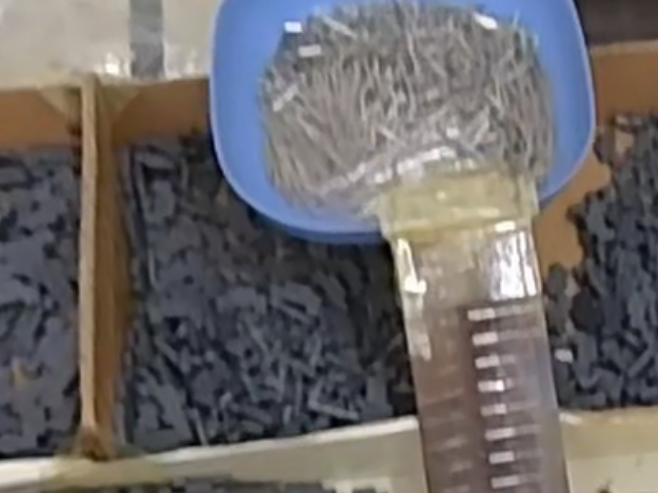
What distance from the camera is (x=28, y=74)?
1.926 feet

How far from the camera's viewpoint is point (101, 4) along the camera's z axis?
1.993ft

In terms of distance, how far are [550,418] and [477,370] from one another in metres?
0.03

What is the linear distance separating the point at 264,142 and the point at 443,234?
0.09 meters

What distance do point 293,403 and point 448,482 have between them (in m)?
0.07

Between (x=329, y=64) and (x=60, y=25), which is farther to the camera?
(x=60, y=25)

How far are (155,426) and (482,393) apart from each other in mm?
117

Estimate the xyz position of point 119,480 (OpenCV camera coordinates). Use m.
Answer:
(-0.072, 0.081, 0.438)

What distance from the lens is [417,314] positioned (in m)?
0.43

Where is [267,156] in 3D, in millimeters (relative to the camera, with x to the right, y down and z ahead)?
(-23, -34, 491)

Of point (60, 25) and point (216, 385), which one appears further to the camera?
point (60, 25)

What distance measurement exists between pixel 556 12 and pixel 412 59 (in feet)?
0.20

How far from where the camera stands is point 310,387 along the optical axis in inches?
18.60

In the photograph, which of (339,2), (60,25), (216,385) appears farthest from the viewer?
(60,25)

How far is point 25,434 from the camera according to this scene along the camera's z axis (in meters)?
0.46

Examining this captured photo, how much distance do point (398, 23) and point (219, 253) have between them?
12.0 cm

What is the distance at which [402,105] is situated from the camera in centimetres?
50.0

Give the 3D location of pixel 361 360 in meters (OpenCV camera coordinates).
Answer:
(0.012, 0.044, 0.480)

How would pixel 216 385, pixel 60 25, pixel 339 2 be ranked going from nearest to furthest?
pixel 216 385 → pixel 339 2 → pixel 60 25

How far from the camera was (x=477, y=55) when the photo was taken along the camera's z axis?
0.51m

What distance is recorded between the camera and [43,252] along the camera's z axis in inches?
20.46

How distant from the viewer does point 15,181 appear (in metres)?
0.54
